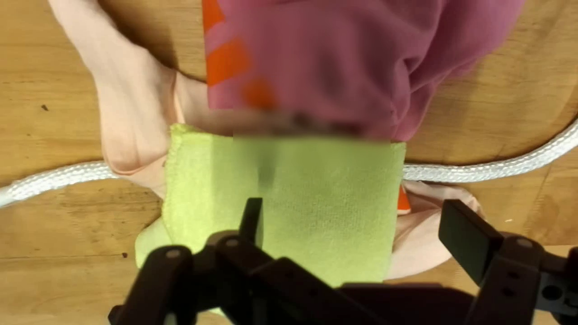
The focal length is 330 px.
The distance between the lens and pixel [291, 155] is 19 centimetres.
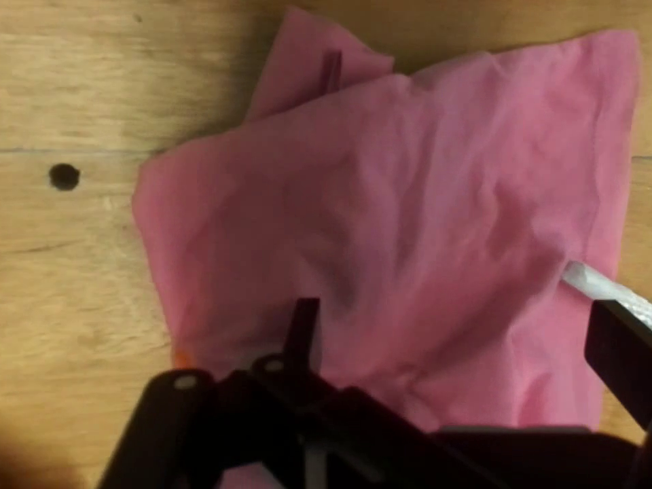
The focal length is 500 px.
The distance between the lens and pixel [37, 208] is 18 centimetres.
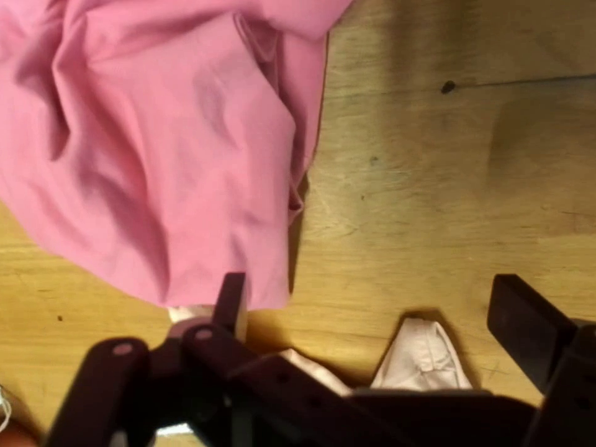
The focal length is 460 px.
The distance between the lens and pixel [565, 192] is 22 centimetres.
